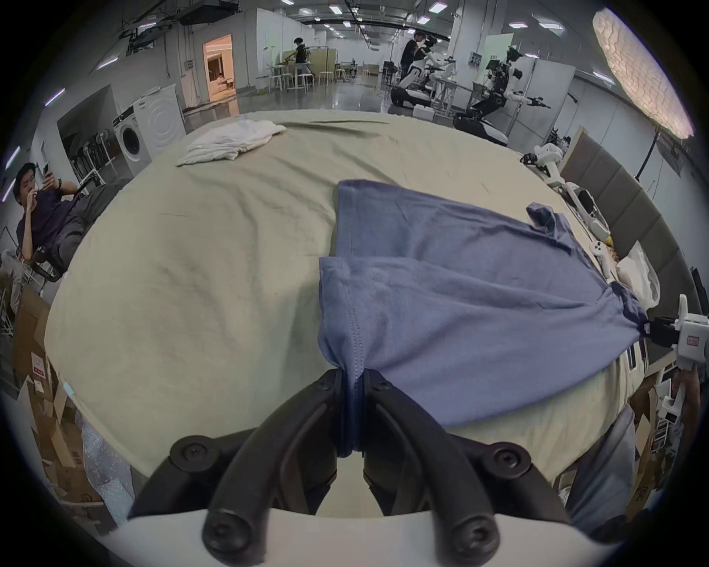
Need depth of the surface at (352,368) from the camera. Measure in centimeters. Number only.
10.6
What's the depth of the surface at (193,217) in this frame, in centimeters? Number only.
26.9
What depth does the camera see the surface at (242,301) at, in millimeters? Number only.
205
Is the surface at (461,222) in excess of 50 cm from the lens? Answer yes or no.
no
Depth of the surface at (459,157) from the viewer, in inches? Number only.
18.6
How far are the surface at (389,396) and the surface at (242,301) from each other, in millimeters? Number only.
188
